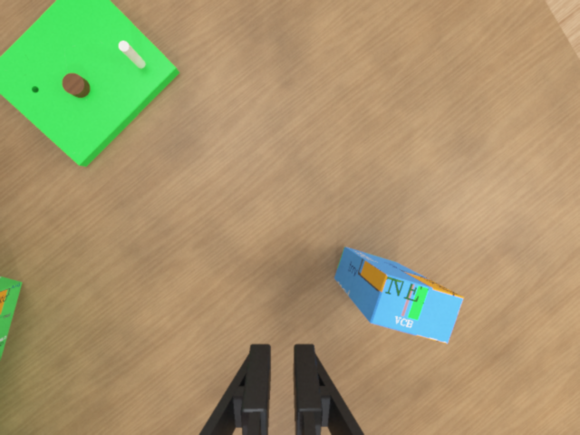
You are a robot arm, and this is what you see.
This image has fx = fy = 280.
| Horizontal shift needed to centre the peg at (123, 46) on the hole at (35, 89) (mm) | 76 |
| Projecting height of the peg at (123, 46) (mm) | 24 |
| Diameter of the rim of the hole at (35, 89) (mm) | 5 |
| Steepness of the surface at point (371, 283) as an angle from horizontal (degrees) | 90 |
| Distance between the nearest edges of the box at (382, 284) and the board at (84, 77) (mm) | 188 |
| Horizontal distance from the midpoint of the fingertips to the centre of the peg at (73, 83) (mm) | 202 |
